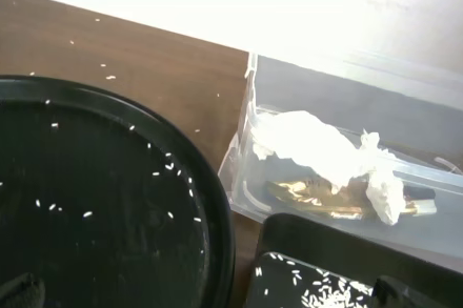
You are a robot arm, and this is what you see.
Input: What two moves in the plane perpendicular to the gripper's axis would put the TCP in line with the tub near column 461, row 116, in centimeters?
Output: 30.2 cm to the right, 4.0 cm down
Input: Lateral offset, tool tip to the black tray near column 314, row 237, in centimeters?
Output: 8.6 cm to the right
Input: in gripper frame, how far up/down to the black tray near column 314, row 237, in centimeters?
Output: 9.2 cm down
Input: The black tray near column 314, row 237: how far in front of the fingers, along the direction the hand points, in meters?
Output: Around 0.153 m
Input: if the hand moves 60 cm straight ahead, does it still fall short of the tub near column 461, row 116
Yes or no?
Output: No
